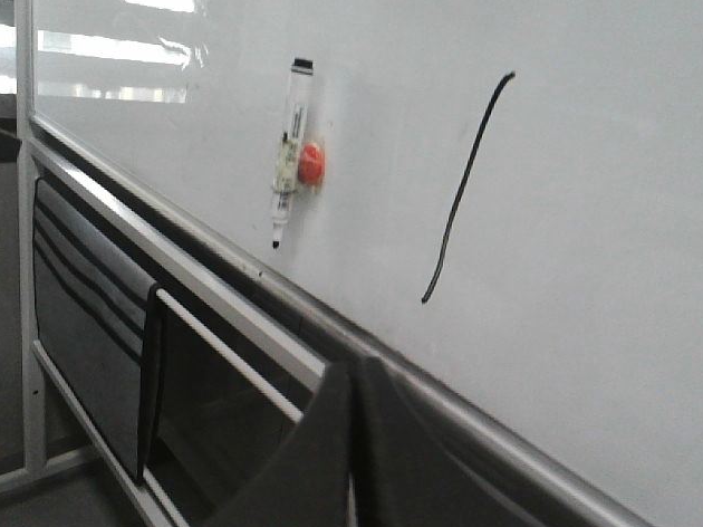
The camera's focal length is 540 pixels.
Which sits in front relative to the camera, pixel x=35, y=389 or pixel x=671, y=187?
pixel x=671, y=187
Estimate the camera's range to pixel x=626, y=272. In mm, please.
246
Guess how far pixel x=8, y=197 is from the lens. In mm, please.
897
depth of pixel x=542, y=406
In mm, please.
286
the camera and pixel x=562, y=335 less than 600 mm apart? Reply YES or NO.
YES
What is the depth value of pixel x=602, y=293, in mm?
256
